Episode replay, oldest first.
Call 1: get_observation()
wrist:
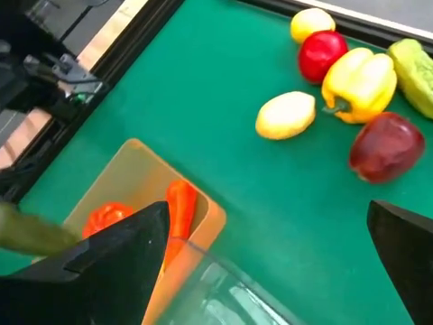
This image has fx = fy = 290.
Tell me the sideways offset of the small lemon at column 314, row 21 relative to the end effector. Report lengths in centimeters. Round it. right 8
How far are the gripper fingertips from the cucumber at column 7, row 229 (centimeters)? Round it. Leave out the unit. 23
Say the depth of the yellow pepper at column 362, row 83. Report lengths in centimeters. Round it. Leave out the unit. 33
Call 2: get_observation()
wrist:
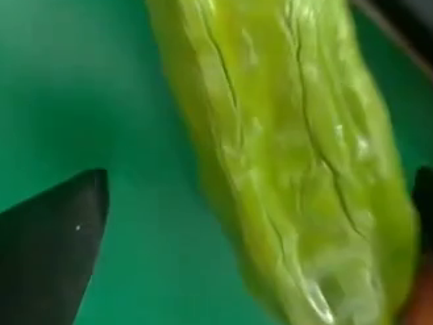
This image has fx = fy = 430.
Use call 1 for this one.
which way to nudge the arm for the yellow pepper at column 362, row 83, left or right right
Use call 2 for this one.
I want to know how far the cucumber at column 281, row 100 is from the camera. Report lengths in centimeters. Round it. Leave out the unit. 8
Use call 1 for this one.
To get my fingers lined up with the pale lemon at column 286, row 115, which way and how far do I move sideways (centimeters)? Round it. right 4
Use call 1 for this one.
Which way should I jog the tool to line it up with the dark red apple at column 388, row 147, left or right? right
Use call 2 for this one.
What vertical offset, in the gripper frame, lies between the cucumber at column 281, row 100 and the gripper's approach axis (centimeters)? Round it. up 3
